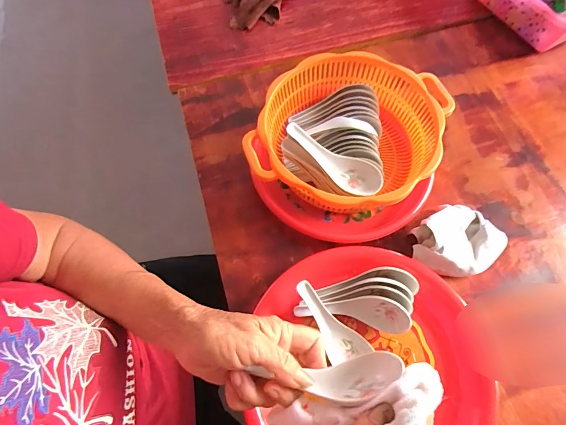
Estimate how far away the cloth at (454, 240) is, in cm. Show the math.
Endpoints: (412, 246), (507, 245)
Physical span ≈ 11.4 cm
Span in the image = sqrt((507 - 412)^2 + (246 - 245)^2) = 95 px
Focal length ≈ 360 px
Depth = focal length * physical span / span in the image = 360 * 11.4 / 95 = 43.2 cm
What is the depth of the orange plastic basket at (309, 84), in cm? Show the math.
Endpoints: (241, 141), (443, 141)
Physical span ≈ 26.4 cm
Span in the image = 443 - 241 = 202 px
Depth = focal length * physical span / span in the image = 360 * 26.4 / 202 = 47.0 cm
